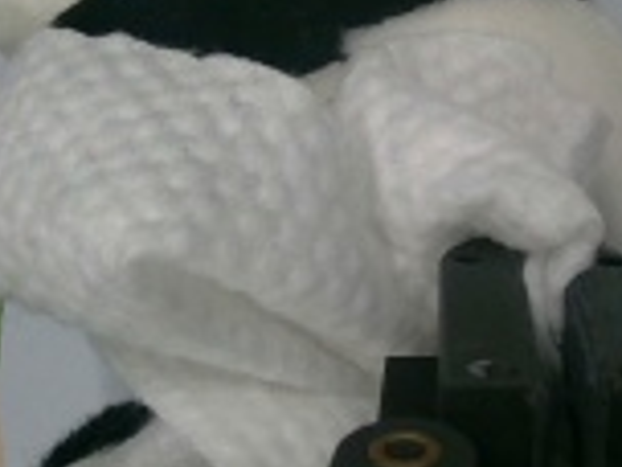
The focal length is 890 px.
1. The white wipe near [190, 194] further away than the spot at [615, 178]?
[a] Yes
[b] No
b
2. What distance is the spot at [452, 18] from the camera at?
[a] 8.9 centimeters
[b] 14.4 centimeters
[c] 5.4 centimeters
b
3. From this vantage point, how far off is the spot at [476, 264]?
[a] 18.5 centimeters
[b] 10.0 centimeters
b
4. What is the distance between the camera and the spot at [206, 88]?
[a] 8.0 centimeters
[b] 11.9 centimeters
b
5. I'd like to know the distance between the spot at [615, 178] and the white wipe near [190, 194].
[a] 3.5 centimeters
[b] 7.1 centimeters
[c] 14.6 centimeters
b
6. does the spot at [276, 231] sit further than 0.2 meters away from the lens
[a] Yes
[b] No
b
